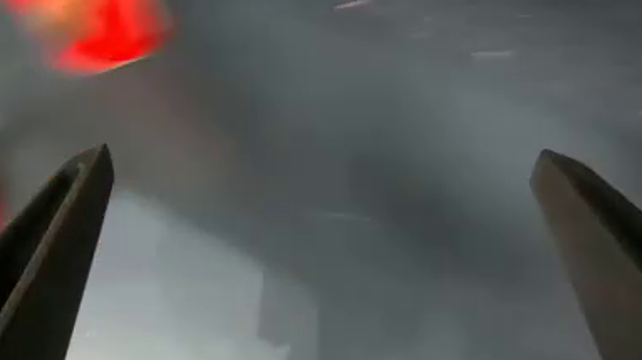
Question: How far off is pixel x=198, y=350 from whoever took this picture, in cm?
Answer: About 27 cm.

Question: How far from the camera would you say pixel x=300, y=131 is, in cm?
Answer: Estimated at 33 cm.

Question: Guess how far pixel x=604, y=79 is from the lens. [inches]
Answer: That's 12 in.

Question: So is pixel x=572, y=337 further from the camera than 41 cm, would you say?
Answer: nope

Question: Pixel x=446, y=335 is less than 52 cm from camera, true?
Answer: yep

